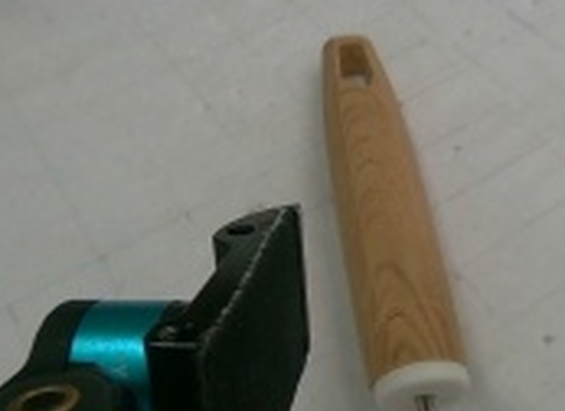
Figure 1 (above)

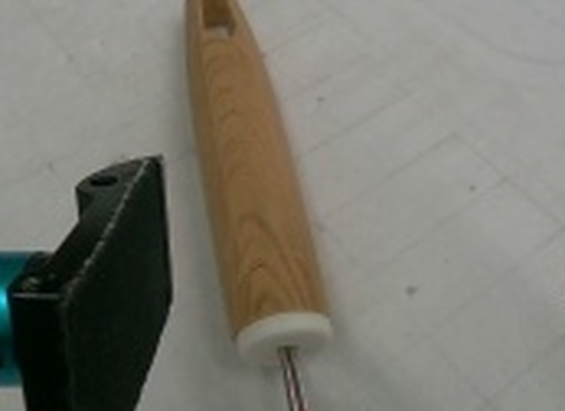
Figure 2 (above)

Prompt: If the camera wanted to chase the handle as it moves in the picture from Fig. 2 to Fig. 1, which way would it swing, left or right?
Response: right

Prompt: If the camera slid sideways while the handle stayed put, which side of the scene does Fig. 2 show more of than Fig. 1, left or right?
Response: right

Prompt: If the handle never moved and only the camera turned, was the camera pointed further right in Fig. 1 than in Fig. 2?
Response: no

